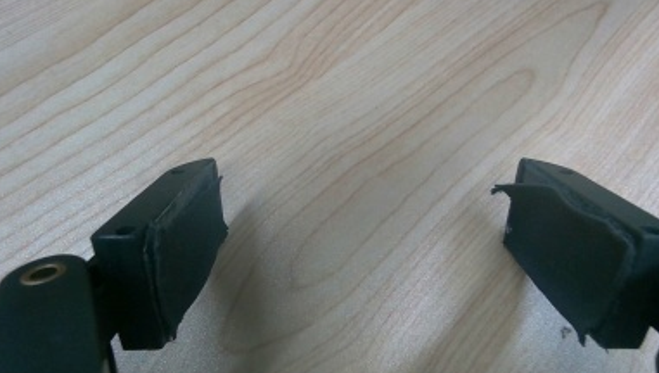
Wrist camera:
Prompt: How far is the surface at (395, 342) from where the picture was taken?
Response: 89 mm.

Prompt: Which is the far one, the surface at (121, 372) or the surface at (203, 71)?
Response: The surface at (203, 71).

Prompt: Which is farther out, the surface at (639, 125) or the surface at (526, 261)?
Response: The surface at (639, 125).

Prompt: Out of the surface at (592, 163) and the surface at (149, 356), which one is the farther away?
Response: The surface at (592, 163).

